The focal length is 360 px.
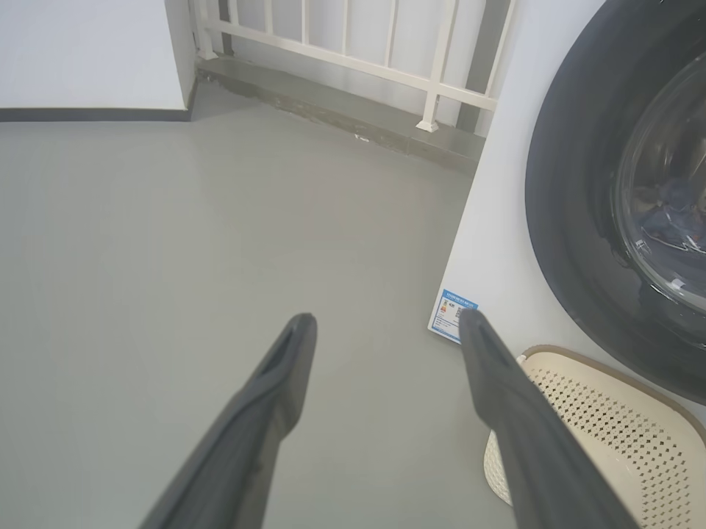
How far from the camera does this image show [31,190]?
36.63 inches

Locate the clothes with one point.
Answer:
[669, 213]

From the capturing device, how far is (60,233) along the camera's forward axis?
0.818 m

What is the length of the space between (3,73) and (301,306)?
1.213 m

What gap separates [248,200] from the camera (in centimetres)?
96.5

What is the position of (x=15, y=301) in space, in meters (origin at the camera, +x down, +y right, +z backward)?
(0.064, -0.578, -0.666)

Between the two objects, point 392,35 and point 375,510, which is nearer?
point 375,510

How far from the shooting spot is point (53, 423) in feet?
1.671

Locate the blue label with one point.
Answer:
(453, 314)

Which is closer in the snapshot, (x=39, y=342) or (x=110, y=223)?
(x=39, y=342)

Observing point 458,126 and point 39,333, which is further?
point 458,126

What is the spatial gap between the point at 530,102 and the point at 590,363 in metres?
0.382

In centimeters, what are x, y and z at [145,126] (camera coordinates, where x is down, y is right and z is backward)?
(-46.8, -69.6, -127.4)

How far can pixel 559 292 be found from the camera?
1.470 feet

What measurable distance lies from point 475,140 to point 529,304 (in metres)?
0.815

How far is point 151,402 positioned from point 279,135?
1003 mm

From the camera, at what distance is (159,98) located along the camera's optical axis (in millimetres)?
1260

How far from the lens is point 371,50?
1146mm

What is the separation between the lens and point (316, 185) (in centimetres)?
104.8
